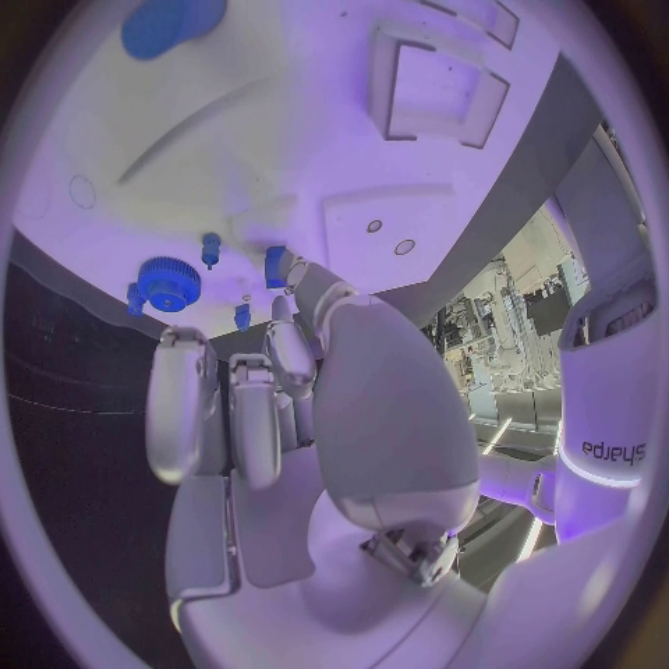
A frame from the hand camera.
Is point x=420, y=291 further back in the scene than point x=233, y=319? Yep
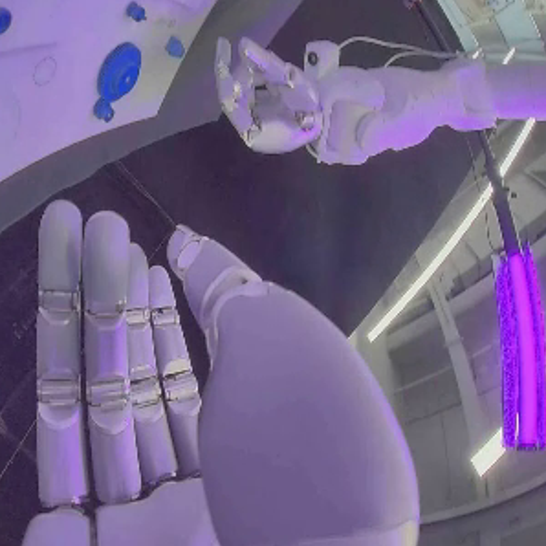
Is point x=418, y=402 further back in the scene than point x=305, y=229? Yep
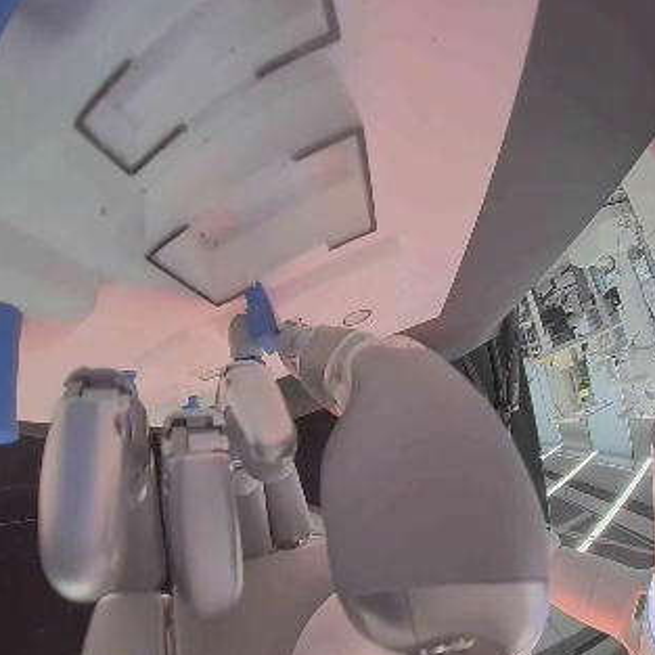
Is point x=346, y=218 further back in the scene than point x=308, y=279? Nope
